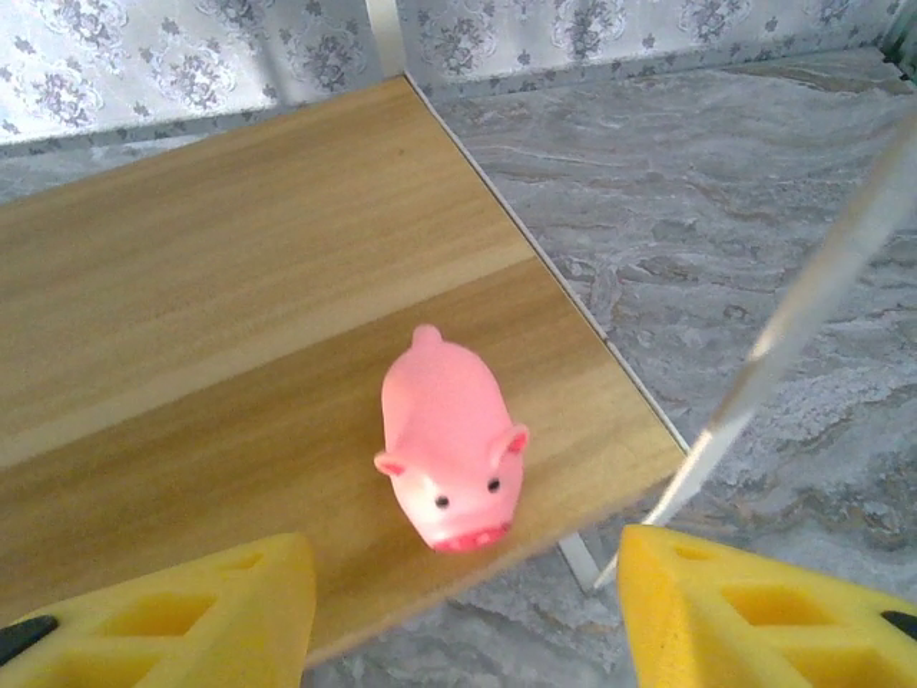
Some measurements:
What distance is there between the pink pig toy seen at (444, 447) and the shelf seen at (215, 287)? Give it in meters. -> 0.106 m
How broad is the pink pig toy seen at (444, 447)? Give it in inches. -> 1.2 in
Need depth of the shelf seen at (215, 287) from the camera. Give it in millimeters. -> 181 mm
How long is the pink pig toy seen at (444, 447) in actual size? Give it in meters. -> 0.046 m
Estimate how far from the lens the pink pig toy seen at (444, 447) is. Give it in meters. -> 0.118 m
